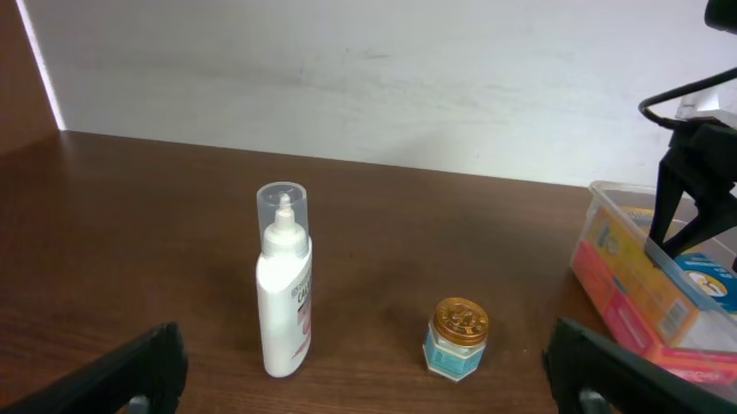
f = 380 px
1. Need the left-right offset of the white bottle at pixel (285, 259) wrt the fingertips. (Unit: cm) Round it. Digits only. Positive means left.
+5
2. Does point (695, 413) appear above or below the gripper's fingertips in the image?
below
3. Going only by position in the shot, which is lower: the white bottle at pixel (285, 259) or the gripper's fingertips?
the gripper's fingertips
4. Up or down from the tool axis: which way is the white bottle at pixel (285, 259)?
down
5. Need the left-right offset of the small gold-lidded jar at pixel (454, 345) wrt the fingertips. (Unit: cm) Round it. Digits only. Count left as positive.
-6
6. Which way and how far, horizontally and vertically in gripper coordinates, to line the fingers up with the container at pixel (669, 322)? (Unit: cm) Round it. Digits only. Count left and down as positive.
(-23, +13)
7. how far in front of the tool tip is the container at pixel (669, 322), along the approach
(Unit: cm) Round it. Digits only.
14
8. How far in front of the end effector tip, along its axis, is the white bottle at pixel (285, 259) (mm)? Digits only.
118
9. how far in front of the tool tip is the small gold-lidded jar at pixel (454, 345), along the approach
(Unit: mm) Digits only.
123
